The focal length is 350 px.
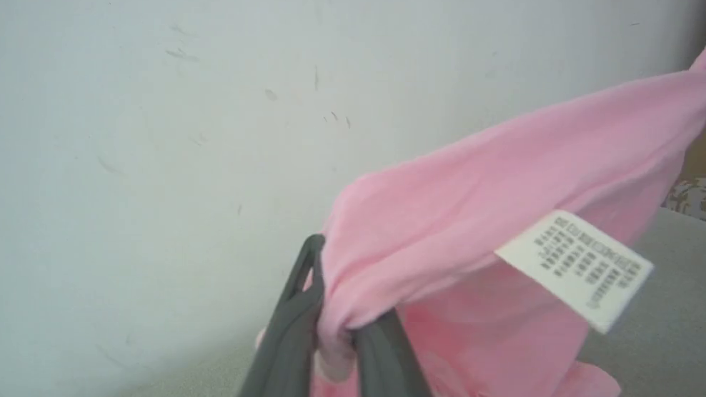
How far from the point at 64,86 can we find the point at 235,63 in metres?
0.174

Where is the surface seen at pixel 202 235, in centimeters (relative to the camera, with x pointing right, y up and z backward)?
(-20.4, -5.0, -47.0)

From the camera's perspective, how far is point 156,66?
37.8 cm

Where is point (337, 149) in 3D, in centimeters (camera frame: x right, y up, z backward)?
(-2.2, 7.1, -51.2)

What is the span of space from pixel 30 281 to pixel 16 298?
1.16 inches

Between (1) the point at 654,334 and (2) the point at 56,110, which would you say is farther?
(2) the point at 56,110

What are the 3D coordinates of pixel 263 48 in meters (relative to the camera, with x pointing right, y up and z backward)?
(-0.106, 0.177, -0.419)

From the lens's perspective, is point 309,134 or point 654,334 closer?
point 654,334

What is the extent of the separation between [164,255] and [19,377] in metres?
0.258

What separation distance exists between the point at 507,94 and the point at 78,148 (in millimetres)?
631

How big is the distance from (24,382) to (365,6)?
0.677 metres

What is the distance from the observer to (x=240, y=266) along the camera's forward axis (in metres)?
0.511

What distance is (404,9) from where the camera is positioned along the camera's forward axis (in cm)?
47.9

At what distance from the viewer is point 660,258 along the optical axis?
1.365 ft

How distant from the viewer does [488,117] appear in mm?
616

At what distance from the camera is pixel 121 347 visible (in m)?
0.476

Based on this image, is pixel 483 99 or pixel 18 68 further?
pixel 483 99

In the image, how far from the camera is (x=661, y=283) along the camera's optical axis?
38.0cm

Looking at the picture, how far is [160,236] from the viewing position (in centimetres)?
44.5

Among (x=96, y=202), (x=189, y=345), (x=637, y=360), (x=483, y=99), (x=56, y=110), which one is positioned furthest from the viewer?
(x=483, y=99)

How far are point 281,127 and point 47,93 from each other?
0.810ft

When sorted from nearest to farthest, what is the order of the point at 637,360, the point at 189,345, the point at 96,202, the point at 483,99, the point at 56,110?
the point at 637,360, the point at 56,110, the point at 96,202, the point at 189,345, the point at 483,99

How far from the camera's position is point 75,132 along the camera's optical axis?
1.200 feet
